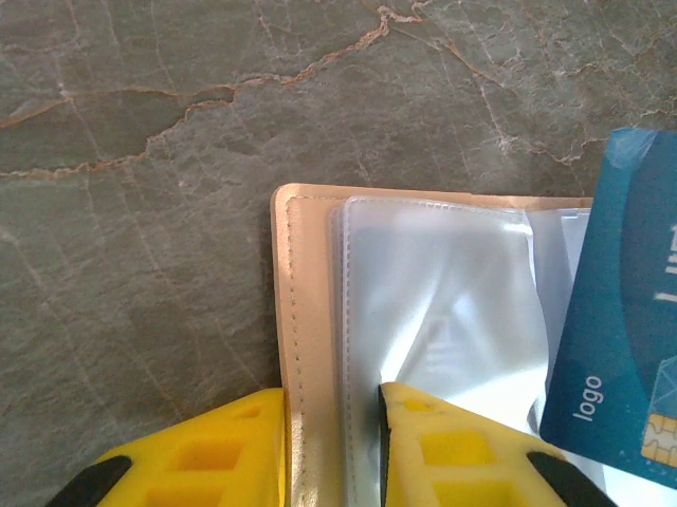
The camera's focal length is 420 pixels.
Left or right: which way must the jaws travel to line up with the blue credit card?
right
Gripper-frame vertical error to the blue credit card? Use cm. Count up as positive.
-0.4
